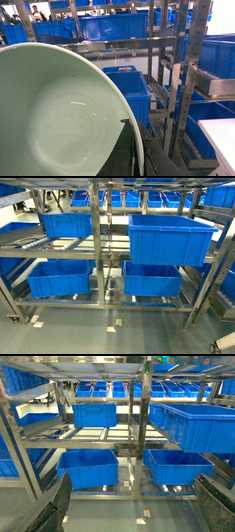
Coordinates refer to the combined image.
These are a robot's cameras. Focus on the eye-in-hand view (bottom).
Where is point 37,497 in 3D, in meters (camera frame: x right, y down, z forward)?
(-0.571, 0.348, 1.017)

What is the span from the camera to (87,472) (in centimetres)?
101.7

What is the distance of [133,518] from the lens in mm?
1161

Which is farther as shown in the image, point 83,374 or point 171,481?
point 171,481

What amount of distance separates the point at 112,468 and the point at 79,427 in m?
0.39

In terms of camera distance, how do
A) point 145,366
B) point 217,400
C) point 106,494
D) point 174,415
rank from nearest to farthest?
point 145,366 → point 174,415 → point 106,494 → point 217,400

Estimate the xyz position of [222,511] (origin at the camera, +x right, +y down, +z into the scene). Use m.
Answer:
(0.051, 0.032, 0.073)

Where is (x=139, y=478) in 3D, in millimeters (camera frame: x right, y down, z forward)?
(118, 193, 922)

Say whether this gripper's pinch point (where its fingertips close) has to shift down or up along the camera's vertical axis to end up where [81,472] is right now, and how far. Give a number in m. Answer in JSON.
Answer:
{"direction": "down", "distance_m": 0.147}

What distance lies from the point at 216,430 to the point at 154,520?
844 mm

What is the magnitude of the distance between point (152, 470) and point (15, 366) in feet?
3.54

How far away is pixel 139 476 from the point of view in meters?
0.92

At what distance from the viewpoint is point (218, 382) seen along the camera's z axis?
126.7 cm

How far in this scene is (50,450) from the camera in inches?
49.39

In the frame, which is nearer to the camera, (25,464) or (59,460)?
(25,464)

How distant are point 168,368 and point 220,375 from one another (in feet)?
1.17

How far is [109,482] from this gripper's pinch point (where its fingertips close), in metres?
1.02

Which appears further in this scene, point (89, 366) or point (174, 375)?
point (174, 375)

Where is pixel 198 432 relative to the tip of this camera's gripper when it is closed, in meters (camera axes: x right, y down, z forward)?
(0.318, -0.085, 0.517)

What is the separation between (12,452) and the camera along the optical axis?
0.85 meters

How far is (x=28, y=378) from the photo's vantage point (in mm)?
982

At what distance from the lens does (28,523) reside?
66mm

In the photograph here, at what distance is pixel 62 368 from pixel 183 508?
1334 millimetres

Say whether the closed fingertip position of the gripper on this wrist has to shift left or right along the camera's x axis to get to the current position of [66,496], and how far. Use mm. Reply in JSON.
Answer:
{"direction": "left", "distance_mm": 42}

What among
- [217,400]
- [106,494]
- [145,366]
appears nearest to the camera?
[145,366]

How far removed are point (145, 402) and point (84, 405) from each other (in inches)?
20.34

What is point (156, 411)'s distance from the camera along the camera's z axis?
118.7 cm
